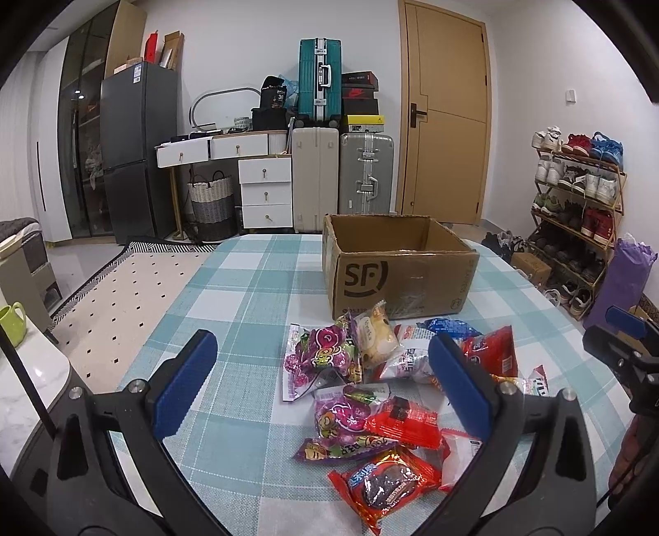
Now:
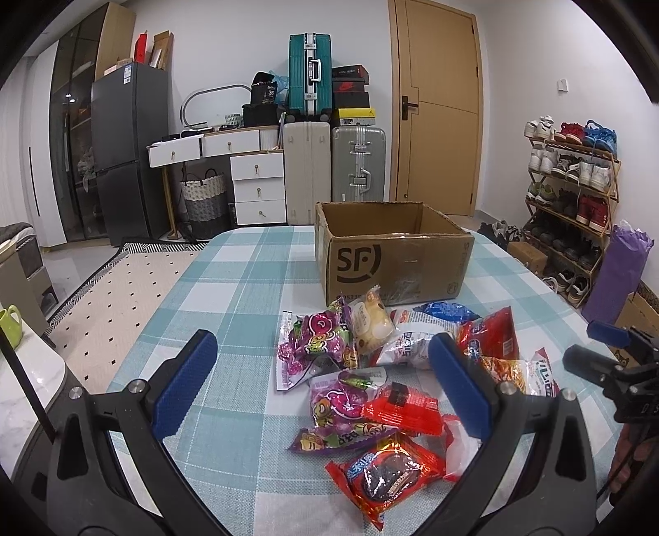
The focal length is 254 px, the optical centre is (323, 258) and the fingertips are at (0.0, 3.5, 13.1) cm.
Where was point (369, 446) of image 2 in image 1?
[370, 457]
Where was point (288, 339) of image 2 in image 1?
[295, 351]
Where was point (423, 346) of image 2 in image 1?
[425, 362]
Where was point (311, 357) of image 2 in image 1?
[317, 370]
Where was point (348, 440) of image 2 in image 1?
[350, 451]
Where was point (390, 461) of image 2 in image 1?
[389, 471]
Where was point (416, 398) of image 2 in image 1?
[416, 414]
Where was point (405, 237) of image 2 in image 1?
[411, 254]
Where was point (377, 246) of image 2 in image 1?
[385, 262]
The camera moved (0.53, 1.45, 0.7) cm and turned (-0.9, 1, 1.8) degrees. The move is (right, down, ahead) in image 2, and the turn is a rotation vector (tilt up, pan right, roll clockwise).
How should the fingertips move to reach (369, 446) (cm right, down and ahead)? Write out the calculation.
In image 1: (370, 457)
Lens distortion: too large to triangulate
Depth ≈ 17.1 cm
Right of the camera ≈ 4.0 cm
Down from the camera ≈ 16.0 cm
From the fingertips = (right, down, depth) − fingertips = (4.0, 16.0, 17.1) − (0.0, 3.5, 13.1) = (4.0, 12.5, 4.0) cm
Is that point where the fingertips would close? no
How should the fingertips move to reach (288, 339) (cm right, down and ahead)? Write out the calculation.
In image 1: (295, 351)
Lens distortion: small
Without the rotation = (295, 351) rotated by (0.9, -1, -1.8) degrees = (294, 348)
Shift in y = 348 − 339 = 9 px, too small to triangulate
Depth ≈ 29.5 cm
Right of the camera ≈ -4.2 cm
Down from the camera ≈ 9.7 cm
From the fingertips = (right, down, depth) − fingertips = (-4.2, 9.7, 29.5) − (0.0, 3.5, 13.1) = (-4.2, 6.2, 16.4) cm
Is that point where the fingertips would close? no
